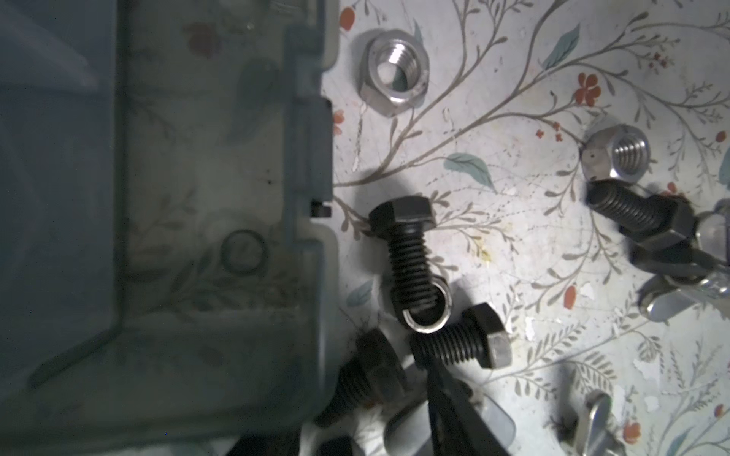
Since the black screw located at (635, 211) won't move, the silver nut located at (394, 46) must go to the right in the image to meet it.
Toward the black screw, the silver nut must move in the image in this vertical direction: down.
